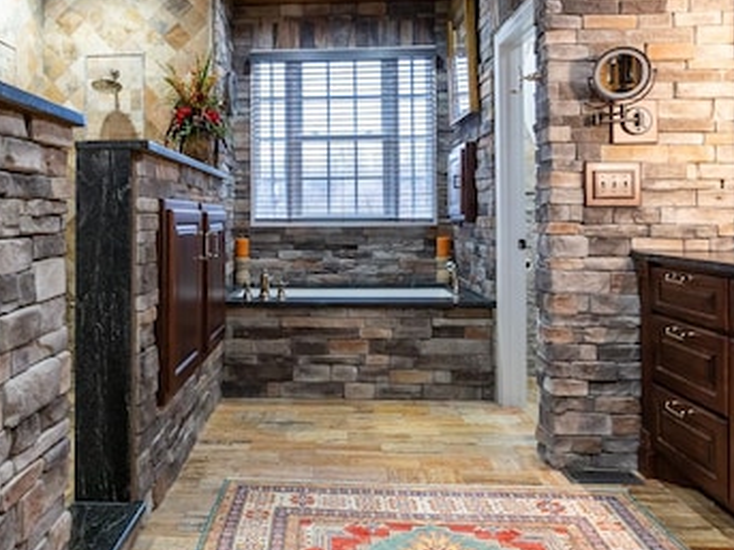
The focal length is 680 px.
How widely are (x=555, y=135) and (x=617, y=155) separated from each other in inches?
11.4

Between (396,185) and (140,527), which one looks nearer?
(140,527)

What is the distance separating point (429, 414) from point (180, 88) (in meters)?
2.65

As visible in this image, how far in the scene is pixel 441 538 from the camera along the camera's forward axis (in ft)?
8.15

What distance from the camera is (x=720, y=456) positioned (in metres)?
2.67

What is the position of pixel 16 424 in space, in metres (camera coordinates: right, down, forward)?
(-0.75, 0.32, 1.40)

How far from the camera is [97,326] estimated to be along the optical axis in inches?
95.7

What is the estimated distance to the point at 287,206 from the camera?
5.49 metres

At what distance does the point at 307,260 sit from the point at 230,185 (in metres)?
0.86

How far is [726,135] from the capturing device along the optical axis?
10.5ft

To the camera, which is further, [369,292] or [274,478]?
[369,292]

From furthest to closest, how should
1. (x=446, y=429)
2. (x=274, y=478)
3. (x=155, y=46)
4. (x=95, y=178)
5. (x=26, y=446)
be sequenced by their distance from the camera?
(x=155, y=46), (x=446, y=429), (x=274, y=478), (x=95, y=178), (x=26, y=446)

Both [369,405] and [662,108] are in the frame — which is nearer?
[662,108]

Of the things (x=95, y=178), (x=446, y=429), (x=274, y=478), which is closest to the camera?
(x=95, y=178)

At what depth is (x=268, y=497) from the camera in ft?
9.07

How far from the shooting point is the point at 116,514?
93.0 inches

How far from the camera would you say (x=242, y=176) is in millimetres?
5417

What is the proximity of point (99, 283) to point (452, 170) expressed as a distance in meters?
3.40

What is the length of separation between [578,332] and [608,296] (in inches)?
8.4

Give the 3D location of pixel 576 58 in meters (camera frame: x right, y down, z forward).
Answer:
(0.93, -0.98, 3.11)

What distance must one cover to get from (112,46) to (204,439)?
3026 mm

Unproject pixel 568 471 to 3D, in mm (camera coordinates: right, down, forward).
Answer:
(870, 858, 3214)

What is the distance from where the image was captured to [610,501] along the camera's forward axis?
2.90m
